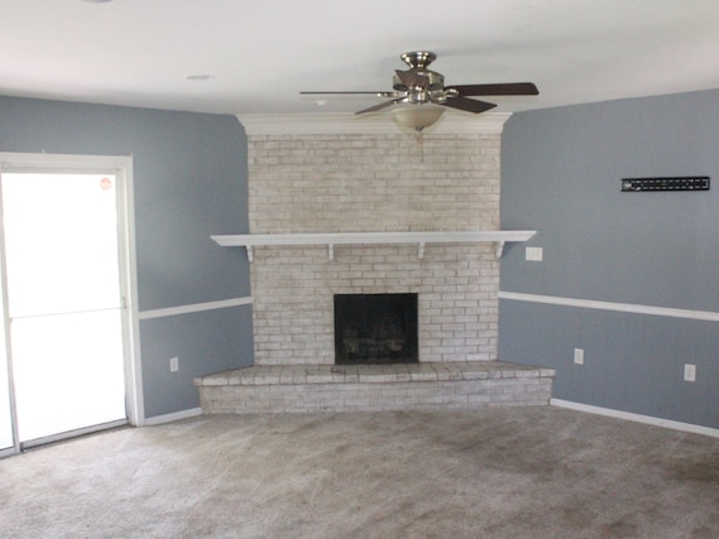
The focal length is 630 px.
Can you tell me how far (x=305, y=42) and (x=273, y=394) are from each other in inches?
126

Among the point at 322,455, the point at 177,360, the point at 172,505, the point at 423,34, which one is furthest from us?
the point at 177,360

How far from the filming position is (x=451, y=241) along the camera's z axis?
18.1 feet

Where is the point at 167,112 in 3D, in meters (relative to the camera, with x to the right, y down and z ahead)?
(-1.54, -1.26, 5.05)

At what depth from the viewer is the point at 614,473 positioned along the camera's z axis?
399 centimetres

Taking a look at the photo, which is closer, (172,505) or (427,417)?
(172,505)

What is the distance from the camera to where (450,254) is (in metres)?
5.63

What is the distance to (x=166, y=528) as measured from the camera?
341 centimetres

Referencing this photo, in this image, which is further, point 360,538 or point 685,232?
point 685,232

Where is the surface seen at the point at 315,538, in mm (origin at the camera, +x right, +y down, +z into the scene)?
(-231, 1407, 3280)

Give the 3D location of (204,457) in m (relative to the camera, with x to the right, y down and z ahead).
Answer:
(-1.09, 1.32, 4.39)

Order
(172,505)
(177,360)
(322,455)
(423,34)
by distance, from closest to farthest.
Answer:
(423,34) < (172,505) < (322,455) < (177,360)

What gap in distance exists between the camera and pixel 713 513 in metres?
3.49

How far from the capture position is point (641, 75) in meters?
3.95

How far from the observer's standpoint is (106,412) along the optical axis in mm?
5014

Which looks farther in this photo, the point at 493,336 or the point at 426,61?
the point at 493,336

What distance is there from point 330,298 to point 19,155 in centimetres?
268

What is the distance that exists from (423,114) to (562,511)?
2315 millimetres

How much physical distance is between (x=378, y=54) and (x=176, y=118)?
2.42 meters

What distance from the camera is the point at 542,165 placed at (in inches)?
211

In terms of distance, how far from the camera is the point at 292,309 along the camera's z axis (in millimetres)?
5650

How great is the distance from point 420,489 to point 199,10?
2896 millimetres

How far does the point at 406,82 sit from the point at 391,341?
10.7 ft
